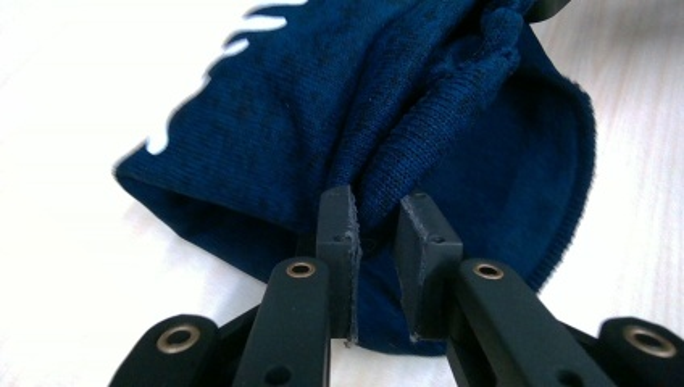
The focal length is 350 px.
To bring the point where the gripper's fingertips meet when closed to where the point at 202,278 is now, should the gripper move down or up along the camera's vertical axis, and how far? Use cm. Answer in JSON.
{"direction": "down", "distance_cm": 3.5}

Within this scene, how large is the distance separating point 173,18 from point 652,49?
32.9 cm

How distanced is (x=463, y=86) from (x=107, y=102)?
0.213 meters

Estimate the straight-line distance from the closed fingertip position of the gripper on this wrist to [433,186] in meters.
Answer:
0.079

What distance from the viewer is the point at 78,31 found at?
237mm

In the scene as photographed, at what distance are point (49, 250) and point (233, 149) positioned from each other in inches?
5.05

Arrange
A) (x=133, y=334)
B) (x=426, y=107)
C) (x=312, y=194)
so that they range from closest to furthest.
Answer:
(x=426, y=107) < (x=312, y=194) < (x=133, y=334)

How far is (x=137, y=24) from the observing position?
240mm

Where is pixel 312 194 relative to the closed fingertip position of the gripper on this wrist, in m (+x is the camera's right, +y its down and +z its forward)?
(-0.020, -0.007, 0.009)

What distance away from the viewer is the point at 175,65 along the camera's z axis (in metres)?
0.226

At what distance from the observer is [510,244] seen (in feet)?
0.562

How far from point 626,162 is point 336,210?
204 millimetres

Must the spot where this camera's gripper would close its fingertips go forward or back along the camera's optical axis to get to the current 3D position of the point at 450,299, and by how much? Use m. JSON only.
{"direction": "back", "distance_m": 0.039}

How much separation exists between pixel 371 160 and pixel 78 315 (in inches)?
6.40

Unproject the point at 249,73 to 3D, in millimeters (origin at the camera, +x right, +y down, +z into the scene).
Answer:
(-38, -49, 143)

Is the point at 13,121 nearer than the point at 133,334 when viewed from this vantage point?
No

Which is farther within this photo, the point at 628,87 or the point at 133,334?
the point at 628,87

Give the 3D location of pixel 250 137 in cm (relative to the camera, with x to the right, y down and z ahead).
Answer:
(-3.4, -2.1, 13.2)

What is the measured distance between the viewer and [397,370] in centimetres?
15.9

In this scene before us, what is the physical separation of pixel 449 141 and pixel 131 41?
9.18 inches

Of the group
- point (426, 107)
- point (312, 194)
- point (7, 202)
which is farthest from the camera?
point (7, 202)

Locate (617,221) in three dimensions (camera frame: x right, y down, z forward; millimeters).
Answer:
(150, 15, 189)

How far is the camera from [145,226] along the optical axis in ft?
0.602

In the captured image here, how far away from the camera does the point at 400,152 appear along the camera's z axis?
0.324 feet

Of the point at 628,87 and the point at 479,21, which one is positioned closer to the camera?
the point at 479,21

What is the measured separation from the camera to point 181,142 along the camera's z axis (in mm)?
128

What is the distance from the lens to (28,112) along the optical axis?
21.0cm
